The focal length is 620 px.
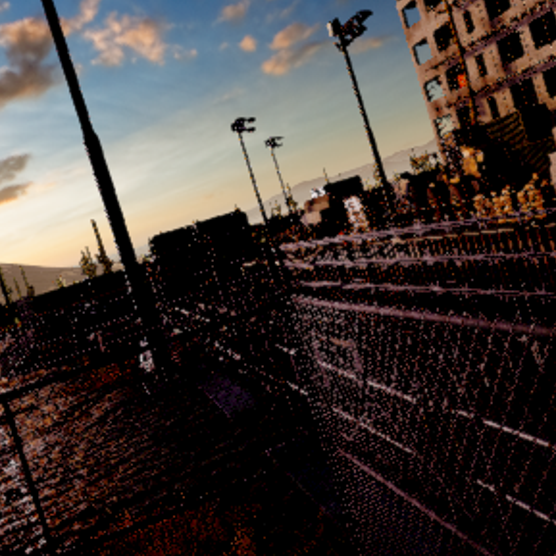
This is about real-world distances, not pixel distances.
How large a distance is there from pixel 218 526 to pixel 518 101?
54695 mm

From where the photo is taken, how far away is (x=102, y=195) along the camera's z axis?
43.7ft

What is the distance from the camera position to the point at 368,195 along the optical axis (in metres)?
34.0

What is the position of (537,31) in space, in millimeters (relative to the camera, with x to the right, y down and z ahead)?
(23117, -22135, 53777)

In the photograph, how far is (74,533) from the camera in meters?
7.37

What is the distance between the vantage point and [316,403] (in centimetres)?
444

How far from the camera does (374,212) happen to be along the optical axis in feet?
112

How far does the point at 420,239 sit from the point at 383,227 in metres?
6.01

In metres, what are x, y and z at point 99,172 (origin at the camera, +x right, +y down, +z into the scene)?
(-3.90, -2.36, 13.24)

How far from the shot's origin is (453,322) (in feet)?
8.10

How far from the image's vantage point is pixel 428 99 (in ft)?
209

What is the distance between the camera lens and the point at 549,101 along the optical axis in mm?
48878

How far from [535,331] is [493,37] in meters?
57.1

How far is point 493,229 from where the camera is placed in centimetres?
2323

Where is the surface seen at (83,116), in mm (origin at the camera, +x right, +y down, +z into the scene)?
(-4235, -3577, 13158)

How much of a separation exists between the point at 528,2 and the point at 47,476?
5065cm
